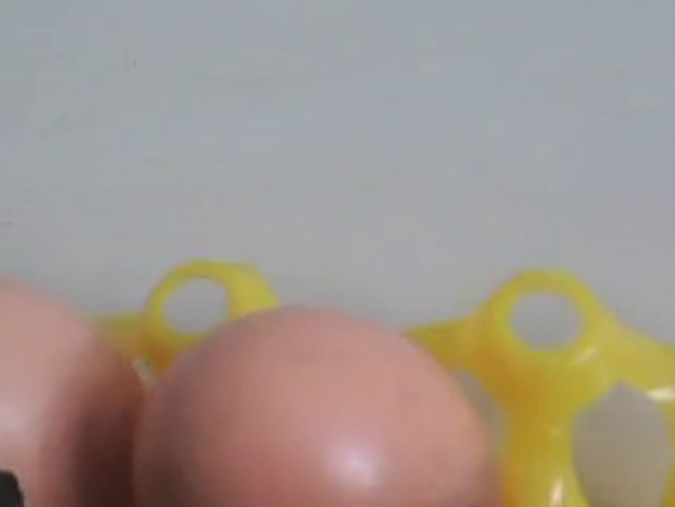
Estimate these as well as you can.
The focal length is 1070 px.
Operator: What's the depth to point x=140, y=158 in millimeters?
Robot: ~221 millimeters.
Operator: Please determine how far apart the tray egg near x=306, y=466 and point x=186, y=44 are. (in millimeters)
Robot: ~132 millimeters.
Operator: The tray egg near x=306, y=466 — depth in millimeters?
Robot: ~122 millimeters.
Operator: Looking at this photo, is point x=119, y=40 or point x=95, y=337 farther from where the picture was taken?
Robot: Point x=119, y=40.
